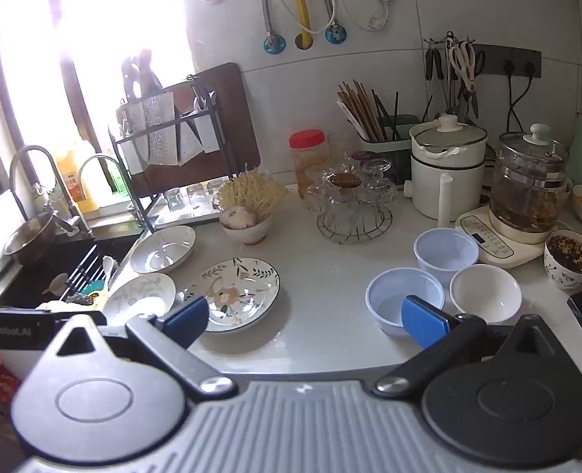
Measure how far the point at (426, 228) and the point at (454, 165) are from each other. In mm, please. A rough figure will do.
150
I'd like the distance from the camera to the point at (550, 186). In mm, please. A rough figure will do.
352
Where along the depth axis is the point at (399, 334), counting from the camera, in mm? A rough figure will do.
393
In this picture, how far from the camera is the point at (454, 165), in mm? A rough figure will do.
506
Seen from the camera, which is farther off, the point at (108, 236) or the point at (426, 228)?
point at (108, 236)
